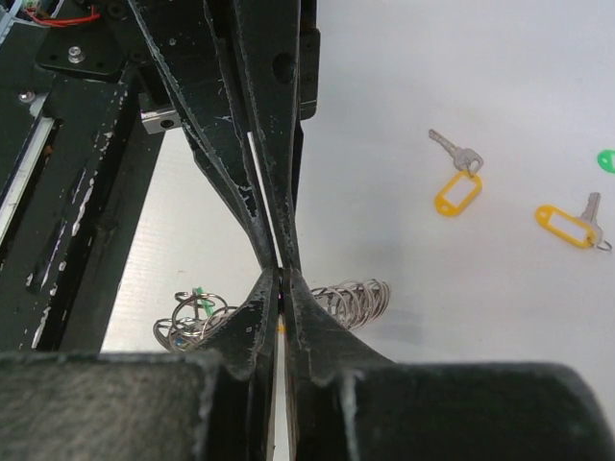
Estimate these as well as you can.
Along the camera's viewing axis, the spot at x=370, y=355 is 8 cm out.
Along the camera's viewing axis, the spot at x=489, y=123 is 38 cm out.
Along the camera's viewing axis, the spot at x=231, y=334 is 9 cm out.
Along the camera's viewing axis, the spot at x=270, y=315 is 10 cm out.
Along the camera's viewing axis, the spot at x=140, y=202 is 31 cm out.
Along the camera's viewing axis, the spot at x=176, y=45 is 12 cm out.
